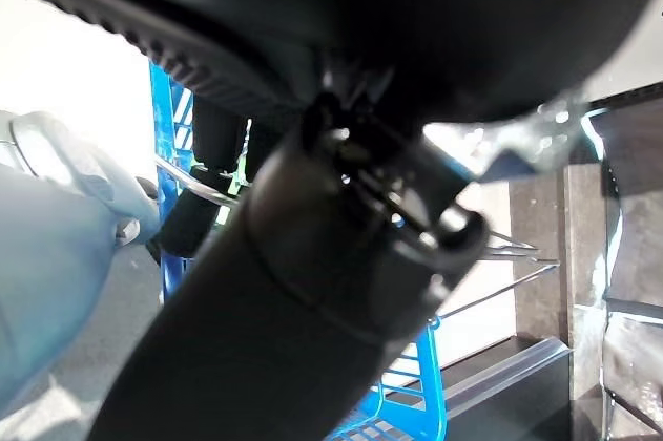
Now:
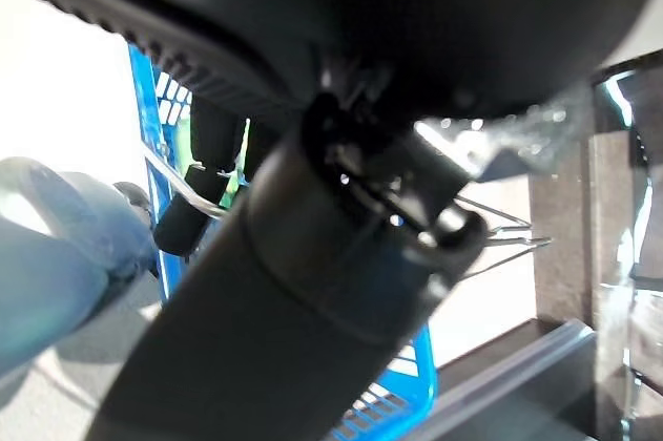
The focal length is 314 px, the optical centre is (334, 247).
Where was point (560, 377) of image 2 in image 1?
[536, 391]
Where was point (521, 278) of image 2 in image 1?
[502, 297]
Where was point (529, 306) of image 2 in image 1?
[509, 324]
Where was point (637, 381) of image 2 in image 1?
[612, 402]
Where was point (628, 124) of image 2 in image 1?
[601, 157]
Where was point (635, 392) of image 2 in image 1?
[610, 412]
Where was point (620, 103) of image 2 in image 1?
[593, 138]
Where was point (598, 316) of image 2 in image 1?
[573, 334]
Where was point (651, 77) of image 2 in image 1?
[619, 116]
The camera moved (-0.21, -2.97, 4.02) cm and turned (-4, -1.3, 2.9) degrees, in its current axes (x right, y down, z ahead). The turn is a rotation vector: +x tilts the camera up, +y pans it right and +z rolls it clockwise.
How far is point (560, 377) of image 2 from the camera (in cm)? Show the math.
In image 1: (536, 391)
Lens distortion: small
Corrected for the turn = (536, 391) rotated by (4, 1.3, -2.9) degrees = (547, 357)
Disparity in y = 357 - 377 = -20 px
Pixels from centre = 357 - 247 = 110 px
Depth = (focal length * move down - pixels from centre * move ahead) / disparity = (314 * (-2.97) - 110 * 4.02) / (-20) = (-932.58 - 442.2) / (-20) = -1374.78 / (-20) = 68.7 cm
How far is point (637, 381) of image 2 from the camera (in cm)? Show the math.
In image 1: (612, 402)
Lens distortion: small
Corrected for the turn = (612, 402) rotated by (4, 1.3, -2.9) degrees = (623, 364)
Disparity in y = 364 - 381 = -17 px
Pixels from centre = 364 - 247 = 117 px
Depth = (focal length * move down - pixels from centre * move ahead) / disparity = (314 * (-2.97) - 117 * 4.02) / (-17) = (-932.58 - 470.34) / (-17) = -1402.92 / (-17) = 82.5 cm
